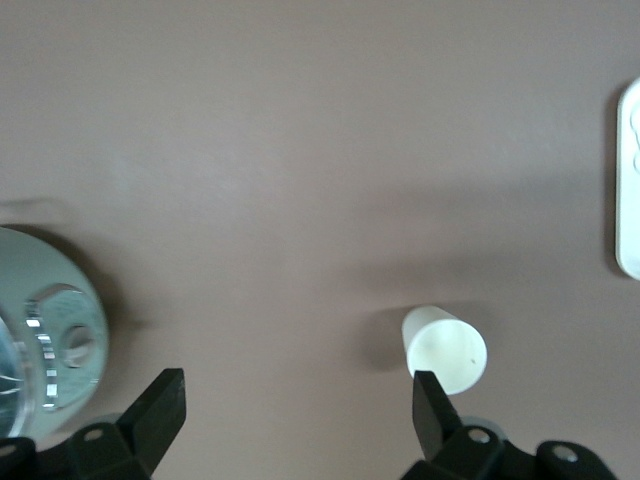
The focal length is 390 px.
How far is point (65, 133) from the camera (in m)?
0.434
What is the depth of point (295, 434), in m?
0.482
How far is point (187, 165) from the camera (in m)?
0.437
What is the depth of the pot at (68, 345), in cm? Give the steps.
True size ≈ 18.9 cm
Opposite edges: (53, 248), (53, 430)
Size in the image = 430 − 248 = 182 px
Distance from the camera = focal length × true size / size in the image = 390 × 18.9 / 182 = 40.5 cm
